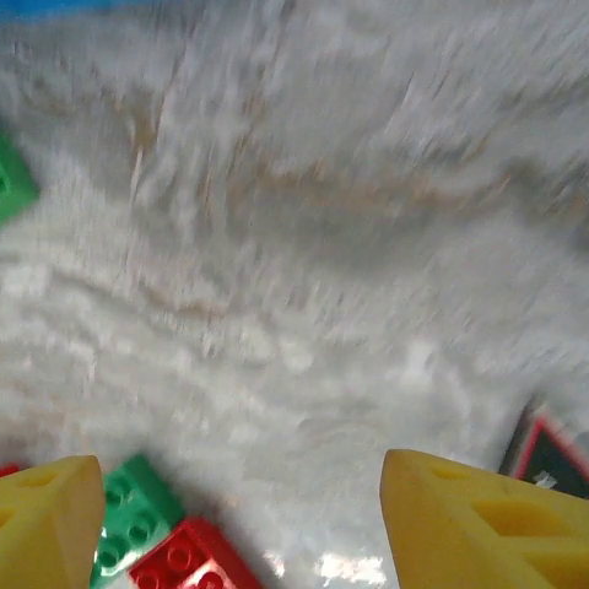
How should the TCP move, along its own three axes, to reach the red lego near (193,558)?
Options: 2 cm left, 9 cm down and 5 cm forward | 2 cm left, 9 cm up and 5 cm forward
2 cm left, 9 cm down and 5 cm forward
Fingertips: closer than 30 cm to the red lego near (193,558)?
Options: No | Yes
Yes
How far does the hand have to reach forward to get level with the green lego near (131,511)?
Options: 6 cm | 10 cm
6 cm
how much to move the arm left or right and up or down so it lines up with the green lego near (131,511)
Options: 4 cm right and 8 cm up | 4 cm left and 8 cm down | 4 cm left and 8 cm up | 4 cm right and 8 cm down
4 cm left and 8 cm down
